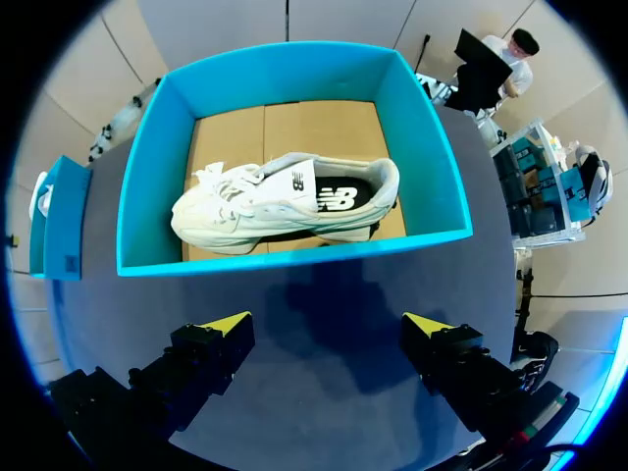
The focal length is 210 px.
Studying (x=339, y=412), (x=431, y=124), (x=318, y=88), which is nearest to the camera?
(x=431, y=124)

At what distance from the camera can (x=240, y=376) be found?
10.03 inches

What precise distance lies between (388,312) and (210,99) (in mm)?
465

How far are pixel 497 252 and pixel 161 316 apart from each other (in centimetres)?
66.5

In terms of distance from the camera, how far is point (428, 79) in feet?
4.28

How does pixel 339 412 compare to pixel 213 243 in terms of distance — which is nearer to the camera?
pixel 213 243

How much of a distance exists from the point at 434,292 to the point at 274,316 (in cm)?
25.7

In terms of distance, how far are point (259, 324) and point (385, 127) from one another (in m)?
0.38

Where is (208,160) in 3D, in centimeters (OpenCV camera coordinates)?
(-20.1, -13.6, 28.7)

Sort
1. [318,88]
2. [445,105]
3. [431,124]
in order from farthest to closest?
[445,105], [318,88], [431,124]

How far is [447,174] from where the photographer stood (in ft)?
0.63

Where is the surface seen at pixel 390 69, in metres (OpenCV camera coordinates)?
(0.102, -0.281, 0.239)

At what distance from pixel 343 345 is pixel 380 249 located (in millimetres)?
193

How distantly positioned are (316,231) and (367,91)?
0.29 meters

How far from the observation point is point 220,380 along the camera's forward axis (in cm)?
6.3

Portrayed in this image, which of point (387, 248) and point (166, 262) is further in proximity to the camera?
point (166, 262)

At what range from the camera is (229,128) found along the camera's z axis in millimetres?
297

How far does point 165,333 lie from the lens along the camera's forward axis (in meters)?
0.25

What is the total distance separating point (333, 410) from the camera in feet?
0.86

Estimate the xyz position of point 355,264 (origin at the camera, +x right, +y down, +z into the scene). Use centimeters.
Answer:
(4.0, 3.4, 29.7)

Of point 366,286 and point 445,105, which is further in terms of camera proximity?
point 445,105

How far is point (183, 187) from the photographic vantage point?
27.5 cm

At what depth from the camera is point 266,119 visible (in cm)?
30.7
